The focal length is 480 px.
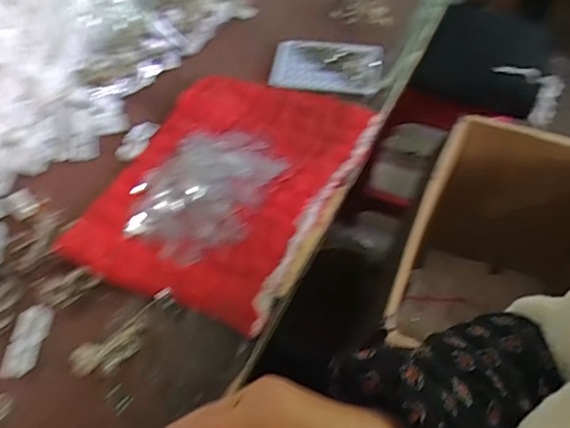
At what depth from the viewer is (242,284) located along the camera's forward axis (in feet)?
1.446

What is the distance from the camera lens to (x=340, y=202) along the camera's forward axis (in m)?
0.496

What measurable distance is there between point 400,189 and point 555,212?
41.7 cm

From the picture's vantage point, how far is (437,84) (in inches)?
42.83

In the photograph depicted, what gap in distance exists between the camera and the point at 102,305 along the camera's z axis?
42.9cm

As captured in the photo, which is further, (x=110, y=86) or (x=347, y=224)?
(x=347, y=224)

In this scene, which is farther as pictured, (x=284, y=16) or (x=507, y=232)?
(x=507, y=232)

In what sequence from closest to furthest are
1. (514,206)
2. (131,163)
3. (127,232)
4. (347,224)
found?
(127,232), (131,163), (514,206), (347,224)

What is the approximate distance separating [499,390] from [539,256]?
1.389 m

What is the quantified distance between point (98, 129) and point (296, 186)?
25.0cm

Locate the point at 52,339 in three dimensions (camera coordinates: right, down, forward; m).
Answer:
(-0.202, 0.109, 0.415)

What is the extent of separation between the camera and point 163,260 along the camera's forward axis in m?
0.451

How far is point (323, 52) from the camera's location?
64.6cm

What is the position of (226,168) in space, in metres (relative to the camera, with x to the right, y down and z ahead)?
(-0.063, -0.049, 0.515)

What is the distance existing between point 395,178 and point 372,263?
303 millimetres

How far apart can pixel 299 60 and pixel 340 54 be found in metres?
0.057

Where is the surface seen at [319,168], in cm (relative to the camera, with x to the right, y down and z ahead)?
(3.8, -5.0, 51.9)

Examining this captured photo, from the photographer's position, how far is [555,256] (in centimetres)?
145.9

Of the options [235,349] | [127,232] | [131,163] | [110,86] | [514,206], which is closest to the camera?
[235,349]

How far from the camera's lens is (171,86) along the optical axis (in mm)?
630

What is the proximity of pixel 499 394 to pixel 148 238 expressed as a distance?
13.05 inches

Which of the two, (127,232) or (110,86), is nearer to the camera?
(127,232)

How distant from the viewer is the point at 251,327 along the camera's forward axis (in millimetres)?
413
